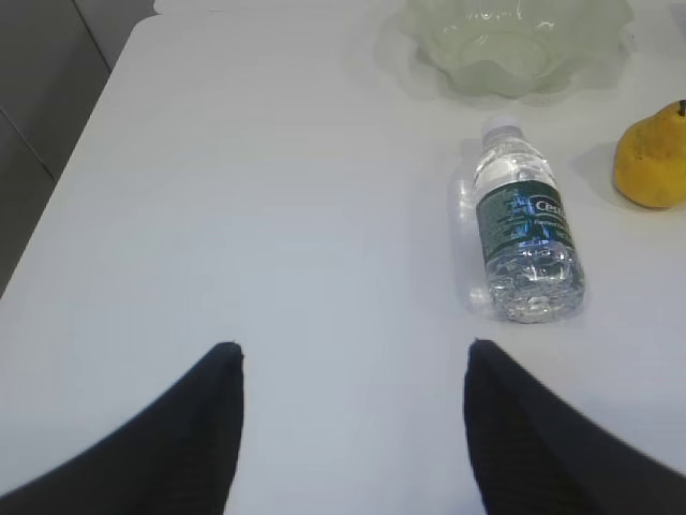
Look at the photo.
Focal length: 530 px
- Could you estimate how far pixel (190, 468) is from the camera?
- ~8.4 centimetres
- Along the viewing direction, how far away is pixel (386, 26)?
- ~60.4 centimetres
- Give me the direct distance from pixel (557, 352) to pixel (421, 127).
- ~24.2 centimetres
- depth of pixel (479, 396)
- ~10.7 centimetres
